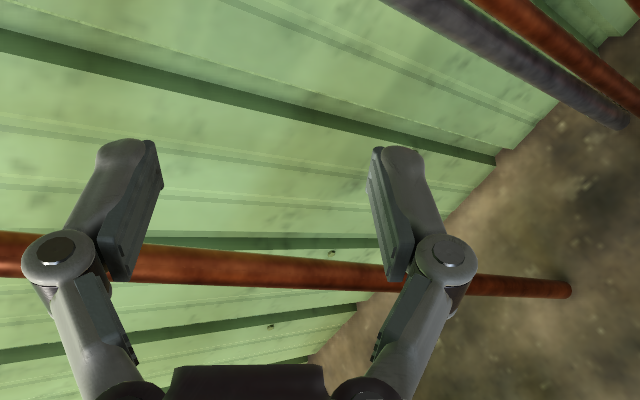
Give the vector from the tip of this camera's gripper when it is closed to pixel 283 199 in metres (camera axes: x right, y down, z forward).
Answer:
(-0.046, 0.005, 0.628)

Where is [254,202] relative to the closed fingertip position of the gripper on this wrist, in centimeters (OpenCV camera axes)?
(-9.0, 1.0, 59.8)

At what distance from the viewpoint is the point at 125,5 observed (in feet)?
1.362

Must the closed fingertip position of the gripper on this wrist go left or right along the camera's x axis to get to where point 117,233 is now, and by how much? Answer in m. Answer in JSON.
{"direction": "left", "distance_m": 0.027}

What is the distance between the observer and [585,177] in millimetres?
875

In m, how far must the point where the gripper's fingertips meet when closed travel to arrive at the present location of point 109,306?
0.051

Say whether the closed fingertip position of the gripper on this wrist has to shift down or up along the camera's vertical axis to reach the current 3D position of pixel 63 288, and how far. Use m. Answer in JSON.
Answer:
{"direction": "down", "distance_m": 0.022}

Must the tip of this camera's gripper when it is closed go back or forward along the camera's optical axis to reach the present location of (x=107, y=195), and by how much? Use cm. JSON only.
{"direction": "back", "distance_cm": 2.1}

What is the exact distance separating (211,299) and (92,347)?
0.842 m

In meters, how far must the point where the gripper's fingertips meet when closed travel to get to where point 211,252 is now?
0.335

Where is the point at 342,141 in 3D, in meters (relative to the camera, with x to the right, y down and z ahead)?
(0.035, -0.091, 0.701)

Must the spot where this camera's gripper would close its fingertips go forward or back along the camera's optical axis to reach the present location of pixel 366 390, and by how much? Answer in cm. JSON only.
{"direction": "back", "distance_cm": 4.7}

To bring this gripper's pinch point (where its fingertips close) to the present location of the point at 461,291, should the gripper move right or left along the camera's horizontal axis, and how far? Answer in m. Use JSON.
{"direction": "right", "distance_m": 0.043}

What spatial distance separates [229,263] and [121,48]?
24.7 cm

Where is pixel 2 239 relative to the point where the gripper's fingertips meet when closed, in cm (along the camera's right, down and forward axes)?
(-22.0, 3.5, 21.4)

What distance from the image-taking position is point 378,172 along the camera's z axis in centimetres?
11.5

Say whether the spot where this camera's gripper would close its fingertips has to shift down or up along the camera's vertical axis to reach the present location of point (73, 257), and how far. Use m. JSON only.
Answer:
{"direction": "down", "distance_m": 0.017}

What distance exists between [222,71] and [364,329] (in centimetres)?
92.6

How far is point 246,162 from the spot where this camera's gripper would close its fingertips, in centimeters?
53.1

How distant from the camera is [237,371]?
6.4 cm
